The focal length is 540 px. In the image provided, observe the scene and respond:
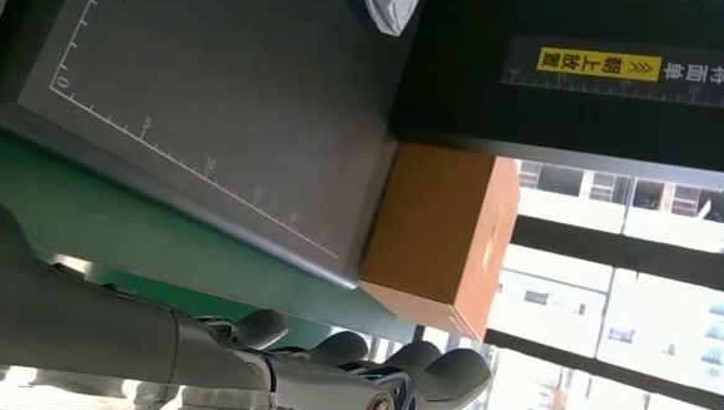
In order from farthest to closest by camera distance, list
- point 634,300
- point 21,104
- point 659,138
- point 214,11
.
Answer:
1. point 634,300
2. point 659,138
3. point 214,11
4. point 21,104

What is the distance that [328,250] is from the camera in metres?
0.428

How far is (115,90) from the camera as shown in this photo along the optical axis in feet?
0.730

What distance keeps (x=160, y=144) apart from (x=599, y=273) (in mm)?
3075

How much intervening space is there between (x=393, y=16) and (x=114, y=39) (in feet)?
0.757

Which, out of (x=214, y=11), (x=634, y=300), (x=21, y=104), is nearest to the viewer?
(x=21, y=104)

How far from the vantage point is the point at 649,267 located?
9.334ft

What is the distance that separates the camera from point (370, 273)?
51.2 cm

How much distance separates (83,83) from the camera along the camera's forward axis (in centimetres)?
20.8

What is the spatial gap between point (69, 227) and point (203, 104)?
87 millimetres

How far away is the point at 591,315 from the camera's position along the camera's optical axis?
290.2 centimetres

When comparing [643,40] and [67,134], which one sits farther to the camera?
[643,40]

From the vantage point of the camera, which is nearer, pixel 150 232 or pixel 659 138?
pixel 150 232

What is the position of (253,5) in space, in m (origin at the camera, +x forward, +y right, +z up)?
(0.290, -0.059, 0.108)

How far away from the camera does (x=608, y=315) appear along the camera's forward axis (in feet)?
9.403

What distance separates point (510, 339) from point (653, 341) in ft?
2.303

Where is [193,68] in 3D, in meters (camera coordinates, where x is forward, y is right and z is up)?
(0.260, -0.082, 0.066)

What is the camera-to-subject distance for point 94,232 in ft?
0.864

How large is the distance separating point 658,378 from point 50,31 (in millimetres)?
3078

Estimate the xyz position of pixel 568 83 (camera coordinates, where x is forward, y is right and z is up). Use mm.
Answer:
(439, 166, 98)

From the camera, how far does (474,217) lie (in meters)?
0.504

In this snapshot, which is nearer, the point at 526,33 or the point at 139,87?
the point at 139,87

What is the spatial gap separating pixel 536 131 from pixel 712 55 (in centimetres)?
13.5
